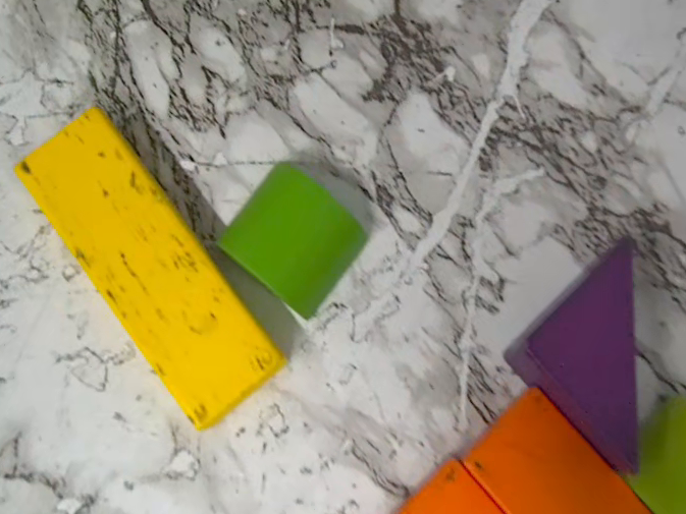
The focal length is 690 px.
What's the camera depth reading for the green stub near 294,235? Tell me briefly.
Along the camera's viewing axis, the green stub near 294,235 is 19.3 cm out.
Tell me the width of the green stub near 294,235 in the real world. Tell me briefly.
The span of the green stub near 294,235 from edge to edge is 3.3 cm.
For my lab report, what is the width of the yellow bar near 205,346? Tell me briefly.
The estimated width of the yellow bar near 205,346 is 2.9 cm.
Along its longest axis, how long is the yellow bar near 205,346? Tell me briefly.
Tip to tip, the yellow bar near 205,346 measures about 8.9 cm.
